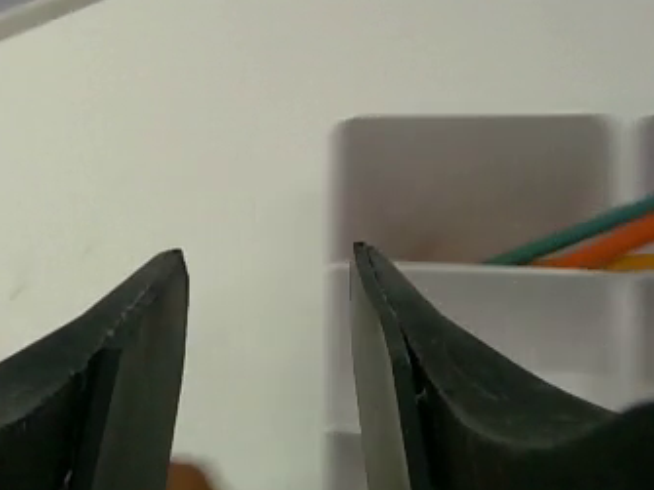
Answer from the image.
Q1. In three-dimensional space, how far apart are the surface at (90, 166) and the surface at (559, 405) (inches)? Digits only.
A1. 15.9

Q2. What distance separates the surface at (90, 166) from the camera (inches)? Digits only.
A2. 17.4

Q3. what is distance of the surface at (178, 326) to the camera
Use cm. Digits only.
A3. 13.7

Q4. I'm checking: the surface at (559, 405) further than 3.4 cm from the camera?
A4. Yes

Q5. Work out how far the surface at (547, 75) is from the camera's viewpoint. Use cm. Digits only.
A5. 41.3

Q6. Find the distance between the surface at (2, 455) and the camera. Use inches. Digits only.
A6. 2.3

